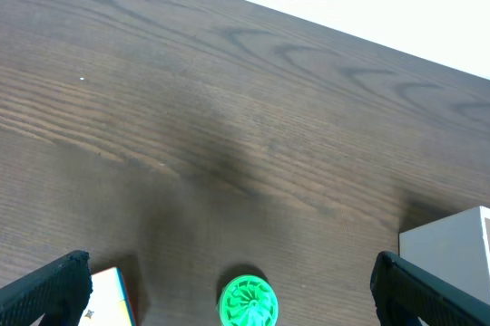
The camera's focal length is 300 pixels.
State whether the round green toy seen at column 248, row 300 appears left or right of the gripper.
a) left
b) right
b)
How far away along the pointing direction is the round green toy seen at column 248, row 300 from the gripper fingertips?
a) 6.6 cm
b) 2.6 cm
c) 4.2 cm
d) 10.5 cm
d)
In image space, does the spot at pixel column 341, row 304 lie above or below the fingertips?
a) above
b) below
b)
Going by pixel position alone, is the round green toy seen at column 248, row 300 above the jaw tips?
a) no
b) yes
a)
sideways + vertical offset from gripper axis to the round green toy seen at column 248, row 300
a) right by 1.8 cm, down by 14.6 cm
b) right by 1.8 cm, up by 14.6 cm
a)
